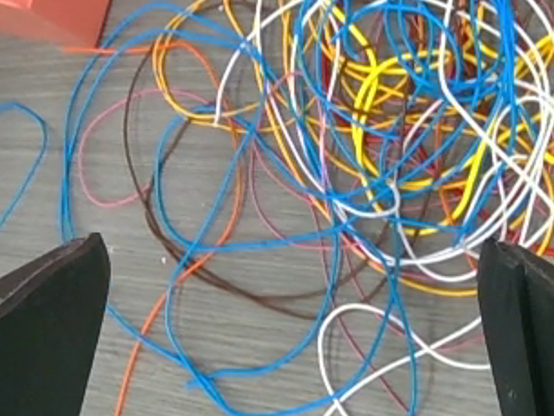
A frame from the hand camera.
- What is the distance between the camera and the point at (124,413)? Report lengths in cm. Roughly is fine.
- about 38 cm
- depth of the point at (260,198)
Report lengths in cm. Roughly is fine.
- about 36 cm
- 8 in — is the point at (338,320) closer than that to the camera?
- no
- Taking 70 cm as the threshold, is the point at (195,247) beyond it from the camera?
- no
